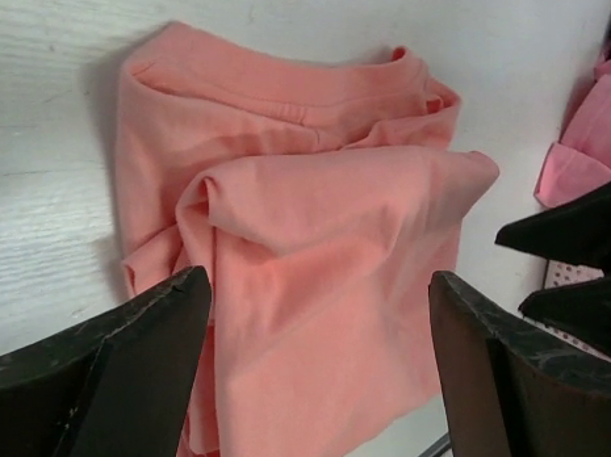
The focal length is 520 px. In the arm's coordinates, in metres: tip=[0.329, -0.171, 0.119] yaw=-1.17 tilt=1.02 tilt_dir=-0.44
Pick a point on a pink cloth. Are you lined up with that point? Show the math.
Pink cloth: at (306, 181)
Spot straight below the gripper: (147, 223)
Gap right in the picture ≈ 0.058 m
Gap up in the picture ≈ 0.011 m
Picture right, in the arm's axes = (cos(yaw), sin(yaw)) = (cos(-1.17), sin(-1.17)) = (0.390, -0.921)
Picture up, in the arm's axes = (-sin(yaw), cos(yaw)) = (0.921, 0.390)
Move = gap right · picture right + gap up · picture up = 0.058 · (0.390, -0.921) + 0.011 · (0.921, 0.390) = (0.033, -0.049) m
New position = tip + move = (0.329, -0.171) + (0.033, -0.049) = (0.362, -0.220) m
Distance to move = √(0.033² + (-0.049)²) = 0.059 m
Lined up (within 0.02 m)? 0.059 ≥ 0.02, so no
